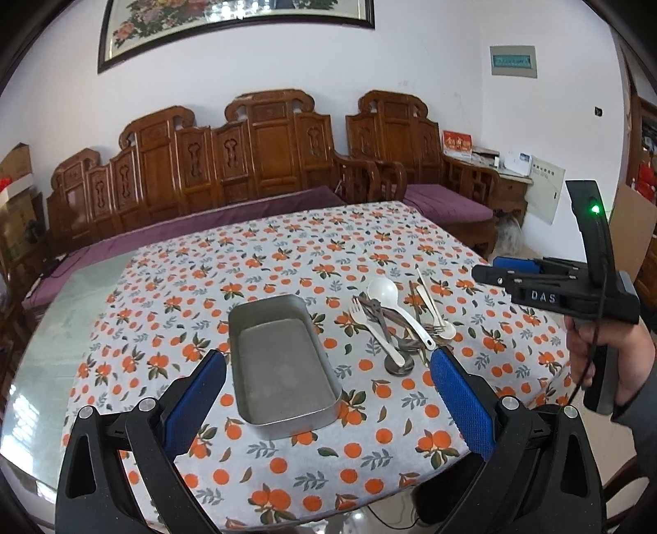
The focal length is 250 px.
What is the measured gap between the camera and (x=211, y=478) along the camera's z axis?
20.7cm

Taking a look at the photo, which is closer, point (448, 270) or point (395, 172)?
point (448, 270)

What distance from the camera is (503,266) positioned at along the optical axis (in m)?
0.240

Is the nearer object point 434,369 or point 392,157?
point 434,369

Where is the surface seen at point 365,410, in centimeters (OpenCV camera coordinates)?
(4.8, 16.9, 29.3)

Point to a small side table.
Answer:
[505,184]

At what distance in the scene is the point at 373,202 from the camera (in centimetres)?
99.5

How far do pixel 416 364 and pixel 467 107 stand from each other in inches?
83.54

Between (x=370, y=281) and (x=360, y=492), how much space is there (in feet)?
1.207

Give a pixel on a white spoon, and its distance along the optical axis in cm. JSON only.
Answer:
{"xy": [393, 307], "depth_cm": 44.1}

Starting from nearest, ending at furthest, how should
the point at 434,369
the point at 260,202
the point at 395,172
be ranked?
the point at 434,369 < the point at 395,172 < the point at 260,202

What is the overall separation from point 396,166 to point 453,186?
77.8 cm

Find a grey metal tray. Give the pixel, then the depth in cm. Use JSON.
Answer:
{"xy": [282, 357], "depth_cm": 36.4}

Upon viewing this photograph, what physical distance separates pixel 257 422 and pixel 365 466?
0.144 metres

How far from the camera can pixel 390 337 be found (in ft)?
1.274

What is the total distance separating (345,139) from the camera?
142.1 cm

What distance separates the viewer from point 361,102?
1281 mm

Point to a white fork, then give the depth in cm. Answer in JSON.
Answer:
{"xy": [362, 320], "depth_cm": 42.5}

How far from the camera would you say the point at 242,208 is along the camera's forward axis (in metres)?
1.216

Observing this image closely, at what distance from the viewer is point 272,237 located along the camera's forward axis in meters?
0.690

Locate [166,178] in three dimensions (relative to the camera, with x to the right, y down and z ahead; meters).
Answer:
(-0.931, -0.585, 1.156)
